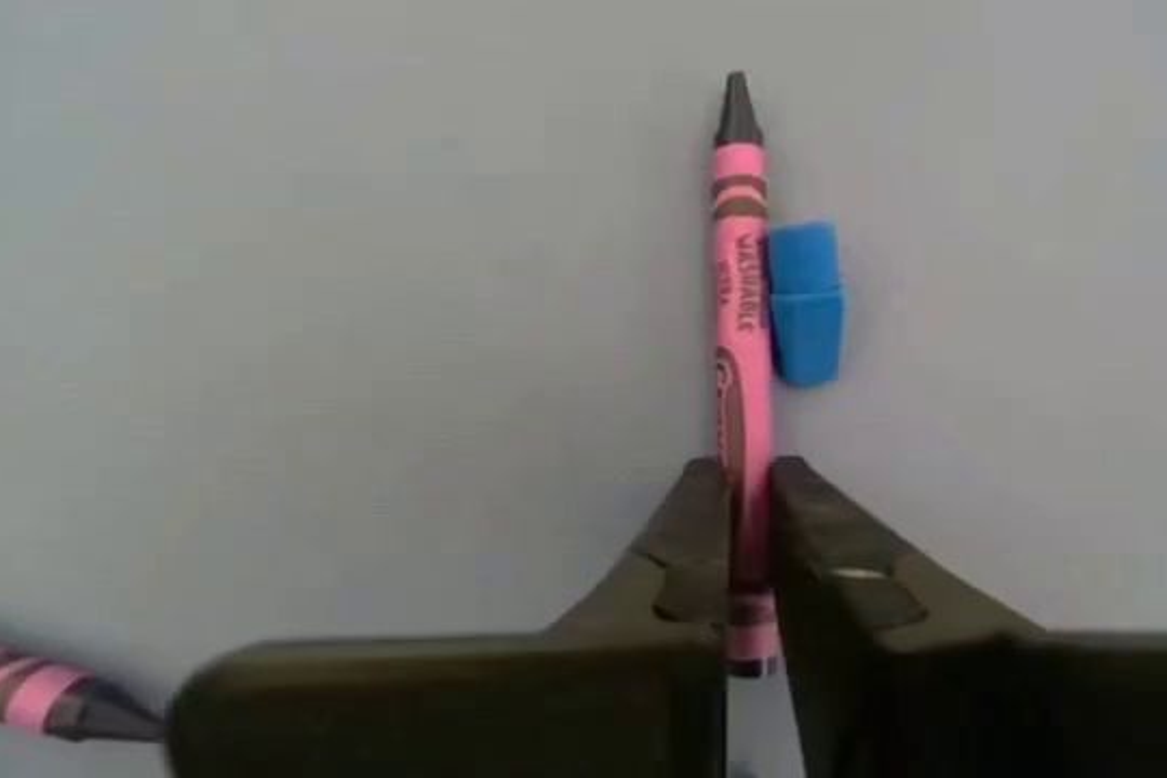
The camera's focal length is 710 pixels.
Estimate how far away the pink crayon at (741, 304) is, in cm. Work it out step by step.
Actual size ≈ 8.2 cm
Opposite edges: (736, 72), (751, 675)
Apparent size = sqrt((751 - 736)^2 + (675 - 72)^2) = 603 px
Depth = focal length * actual size / apparent size = 710 * 8.2 / 603 = 9.7 cm
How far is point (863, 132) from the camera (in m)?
0.102
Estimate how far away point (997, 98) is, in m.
0.104
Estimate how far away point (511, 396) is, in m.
0.097
